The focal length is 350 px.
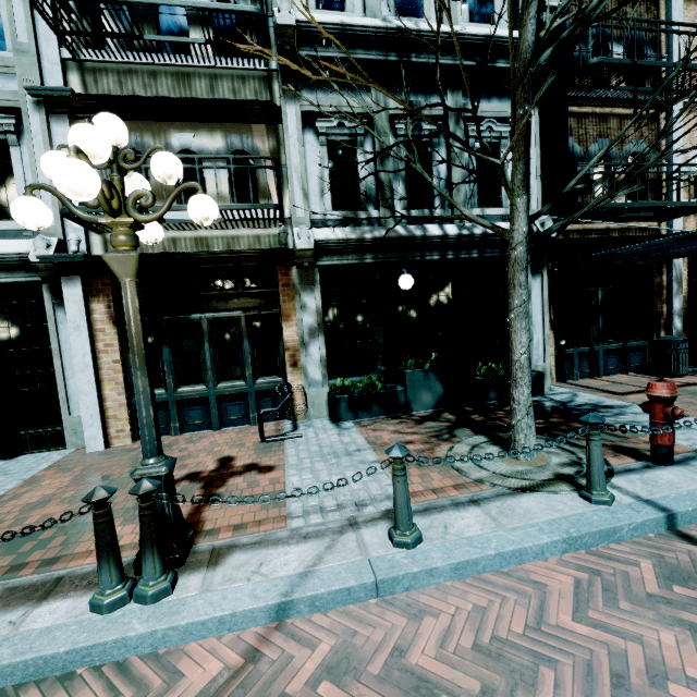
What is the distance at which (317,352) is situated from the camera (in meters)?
7.03

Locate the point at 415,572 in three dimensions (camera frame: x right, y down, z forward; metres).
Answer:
(0.51, 1.70, 2.65)

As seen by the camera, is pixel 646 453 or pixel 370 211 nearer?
pixel 646 453

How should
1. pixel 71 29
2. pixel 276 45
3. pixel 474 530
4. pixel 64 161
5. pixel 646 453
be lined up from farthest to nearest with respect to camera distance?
pixel 276 45 > pixel 71 29 > pixel 646 453 > pixel 474 530 > pixel 64 161

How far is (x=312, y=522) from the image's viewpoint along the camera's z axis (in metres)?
3.42

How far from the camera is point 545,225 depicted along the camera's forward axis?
23.6 ft

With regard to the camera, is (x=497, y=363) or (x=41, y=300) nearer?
(x=41, y=300)

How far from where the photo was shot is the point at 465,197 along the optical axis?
24.1 ft

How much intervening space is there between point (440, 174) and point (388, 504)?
672 cm

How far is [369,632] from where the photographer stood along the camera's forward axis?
2.33 meters

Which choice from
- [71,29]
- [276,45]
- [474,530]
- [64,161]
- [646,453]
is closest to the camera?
[64,161]

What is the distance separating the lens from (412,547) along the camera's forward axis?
290 centimetres

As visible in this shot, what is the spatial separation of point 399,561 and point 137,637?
1.86m

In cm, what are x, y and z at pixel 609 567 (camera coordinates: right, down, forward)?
(204, 172, 273)

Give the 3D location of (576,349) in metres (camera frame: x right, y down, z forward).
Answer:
(5.64, 0.01, 8.62)

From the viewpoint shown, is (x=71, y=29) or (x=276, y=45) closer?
(x=71, y=29)

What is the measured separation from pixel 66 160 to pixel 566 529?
4.55 meters

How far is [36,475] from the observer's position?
5301 millimetres

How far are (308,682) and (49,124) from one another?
8.65 m

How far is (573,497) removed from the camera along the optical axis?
3.49m

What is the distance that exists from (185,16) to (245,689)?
9809 millimetres

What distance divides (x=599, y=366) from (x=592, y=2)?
7.61m

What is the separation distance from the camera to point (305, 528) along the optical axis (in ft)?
10.9
